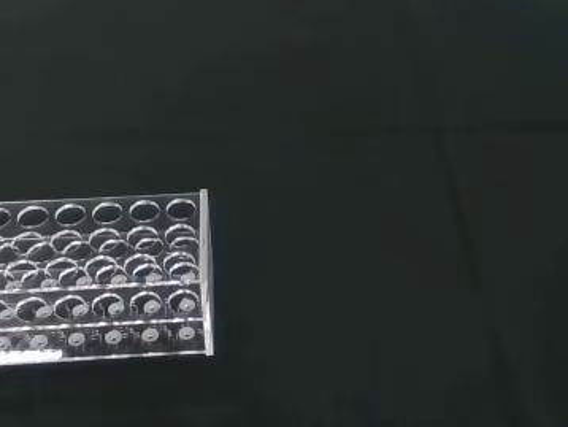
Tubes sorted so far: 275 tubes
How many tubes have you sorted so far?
275 tubes
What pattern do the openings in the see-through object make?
Straight rows of round holes
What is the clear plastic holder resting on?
A dark, cloth-like surface
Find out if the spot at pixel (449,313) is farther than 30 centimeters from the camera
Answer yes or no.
Yes
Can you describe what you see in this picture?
A clear plastic tube rack with rows of round holes sits at the left on a dark surface, and the rest of the view is empty.
